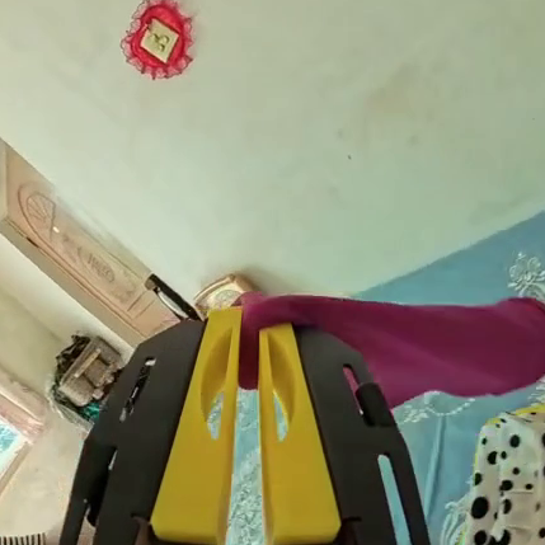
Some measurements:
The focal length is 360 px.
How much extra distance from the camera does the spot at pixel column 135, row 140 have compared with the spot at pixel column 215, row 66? Approximately 31 centimeters
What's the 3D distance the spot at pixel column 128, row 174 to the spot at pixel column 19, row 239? Approximately 169 centimeters
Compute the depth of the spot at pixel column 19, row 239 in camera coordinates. Approximately 239 centimeters
